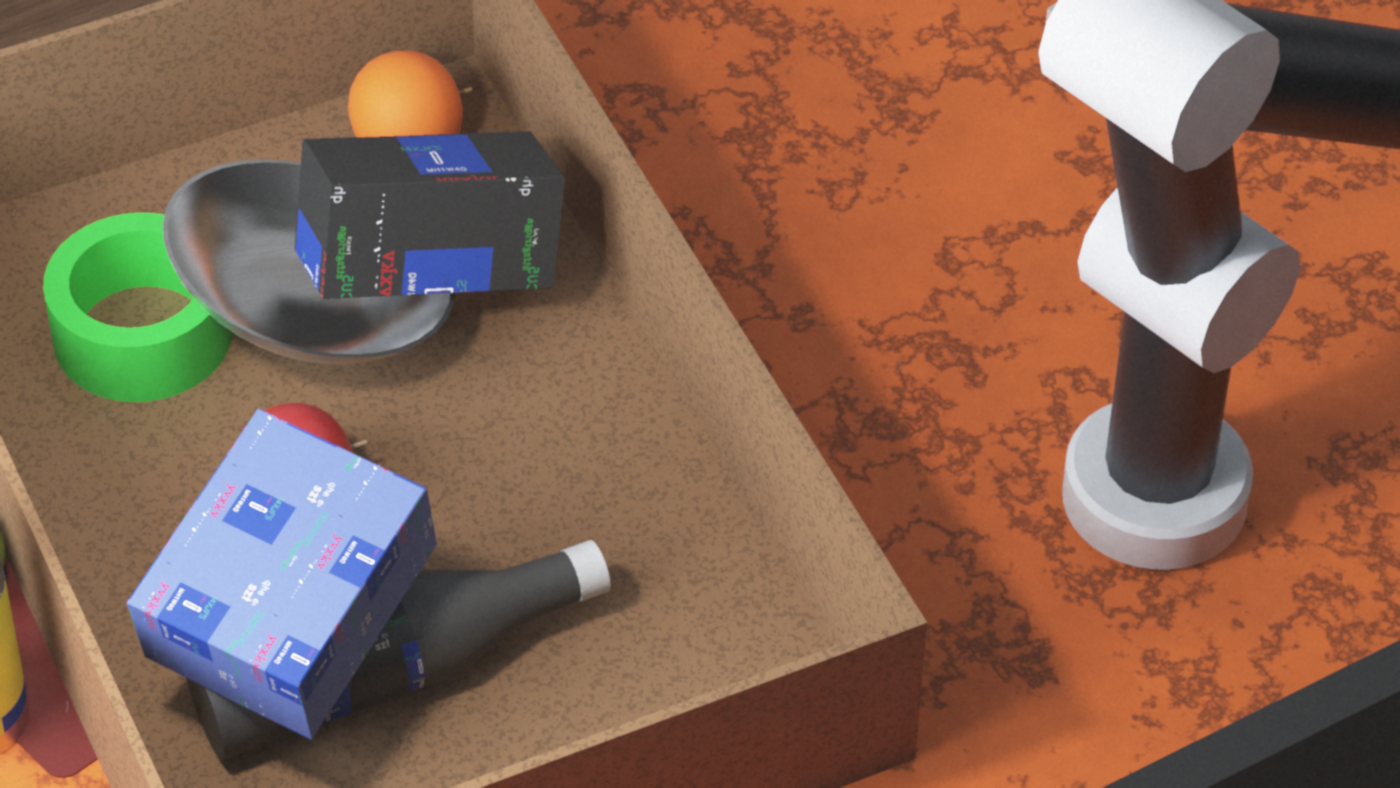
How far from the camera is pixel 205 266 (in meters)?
2.355

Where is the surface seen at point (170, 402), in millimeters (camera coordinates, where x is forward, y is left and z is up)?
(2366, 305, -5)

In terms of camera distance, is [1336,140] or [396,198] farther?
[396,198]

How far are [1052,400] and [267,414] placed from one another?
1.583 ft

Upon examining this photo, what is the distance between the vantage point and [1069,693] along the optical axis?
223.9 centimetres

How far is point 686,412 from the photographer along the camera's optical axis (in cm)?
236.5

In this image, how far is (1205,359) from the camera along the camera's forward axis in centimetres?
215.4

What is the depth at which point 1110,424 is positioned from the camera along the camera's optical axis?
89.75 inches

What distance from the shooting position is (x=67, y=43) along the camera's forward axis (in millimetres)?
2399

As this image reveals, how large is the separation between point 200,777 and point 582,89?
466 millimetres

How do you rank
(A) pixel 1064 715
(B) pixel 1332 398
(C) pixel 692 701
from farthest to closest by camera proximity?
(B) pixel 1332 398 > (A) pixel 1064 715 > (C) pixel 692 701

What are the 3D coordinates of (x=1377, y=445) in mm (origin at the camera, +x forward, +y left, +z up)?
(2358, -390, -30)

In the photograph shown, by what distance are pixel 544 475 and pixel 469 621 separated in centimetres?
15.5

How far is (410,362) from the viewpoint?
2388mm

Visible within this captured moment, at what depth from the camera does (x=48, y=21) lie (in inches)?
135.71

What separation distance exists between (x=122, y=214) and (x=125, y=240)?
0.241ft

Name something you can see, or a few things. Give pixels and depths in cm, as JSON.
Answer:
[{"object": "box", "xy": [428, 214], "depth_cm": 231.4}, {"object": "bowl", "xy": [266, 276], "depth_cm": 237.3}]

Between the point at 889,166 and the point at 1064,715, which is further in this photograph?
the point at 889,166
